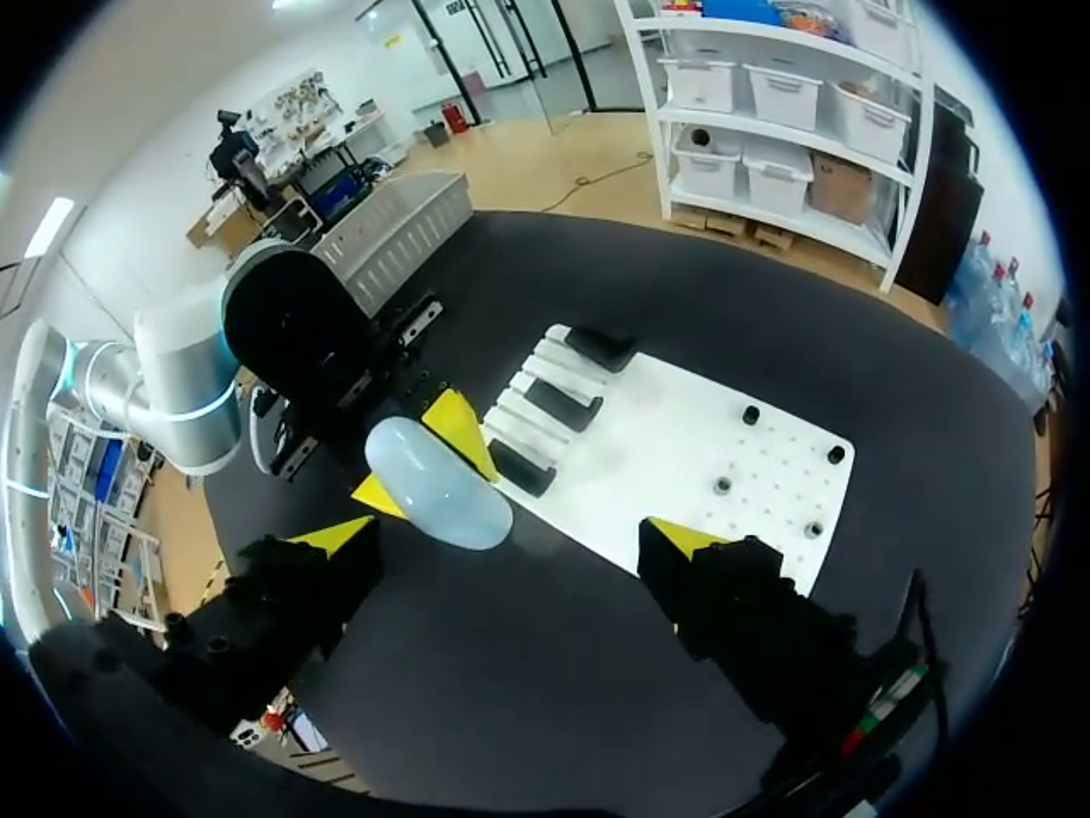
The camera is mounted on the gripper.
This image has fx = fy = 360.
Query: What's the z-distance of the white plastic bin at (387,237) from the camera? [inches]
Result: 17.1 inches.
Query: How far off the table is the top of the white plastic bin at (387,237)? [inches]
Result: 2.9 inches.
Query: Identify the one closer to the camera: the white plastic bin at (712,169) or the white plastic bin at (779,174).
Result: The white plastic bin at (779,174).
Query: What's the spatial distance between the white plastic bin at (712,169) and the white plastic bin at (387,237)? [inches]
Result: 55.7 inches.
